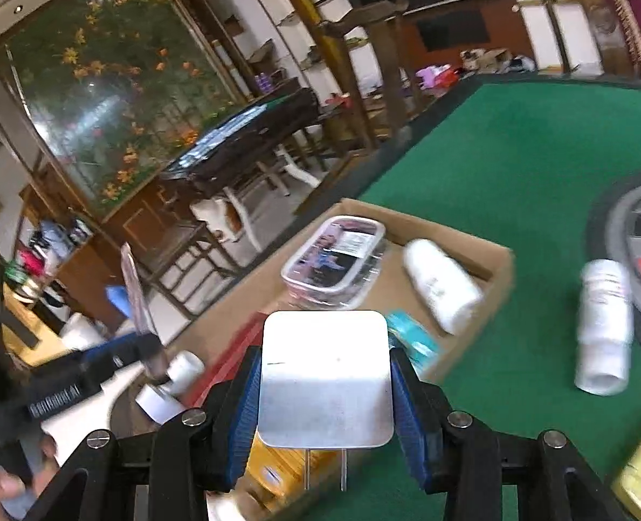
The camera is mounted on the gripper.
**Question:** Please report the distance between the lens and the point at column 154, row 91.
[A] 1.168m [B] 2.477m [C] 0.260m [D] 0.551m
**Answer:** [B]

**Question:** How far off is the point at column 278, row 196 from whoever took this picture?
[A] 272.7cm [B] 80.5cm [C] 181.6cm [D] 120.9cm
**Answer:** [A]

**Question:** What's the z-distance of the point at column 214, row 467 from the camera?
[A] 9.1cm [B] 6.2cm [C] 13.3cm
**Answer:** [B]

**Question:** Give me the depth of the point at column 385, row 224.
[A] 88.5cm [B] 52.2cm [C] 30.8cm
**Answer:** [C]

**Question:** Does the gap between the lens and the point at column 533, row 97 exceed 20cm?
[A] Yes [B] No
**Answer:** [A]

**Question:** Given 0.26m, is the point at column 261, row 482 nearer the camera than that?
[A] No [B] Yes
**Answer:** [B]

